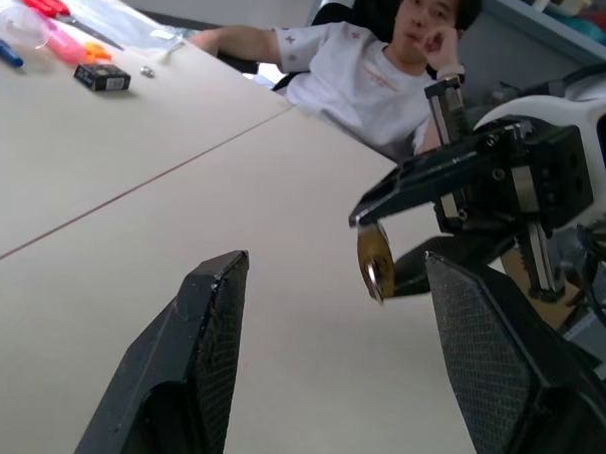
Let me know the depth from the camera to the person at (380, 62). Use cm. 99.4 cm
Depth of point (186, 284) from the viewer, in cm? 7.8 cm
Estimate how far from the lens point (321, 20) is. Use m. 1.035 m
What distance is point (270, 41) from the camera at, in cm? 98.7 cm
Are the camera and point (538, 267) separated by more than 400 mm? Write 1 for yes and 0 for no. 0
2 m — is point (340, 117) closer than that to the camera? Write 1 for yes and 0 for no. 1
